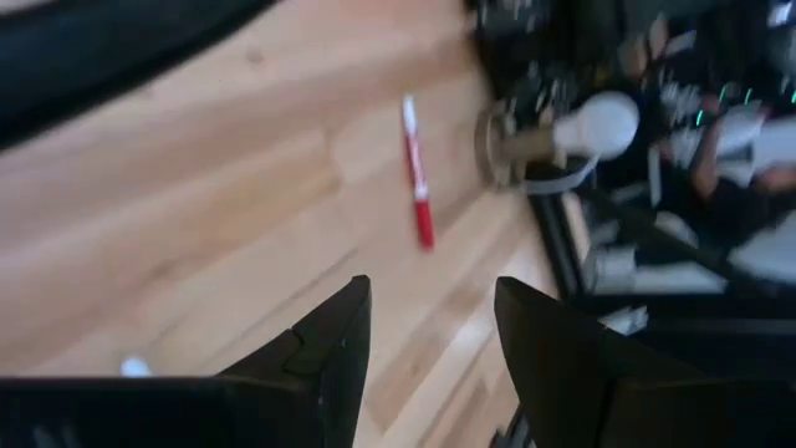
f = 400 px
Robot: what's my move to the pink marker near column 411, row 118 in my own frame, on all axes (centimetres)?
0.2 cm to the left, then 2.4 cm up, then 28.0 cm forward
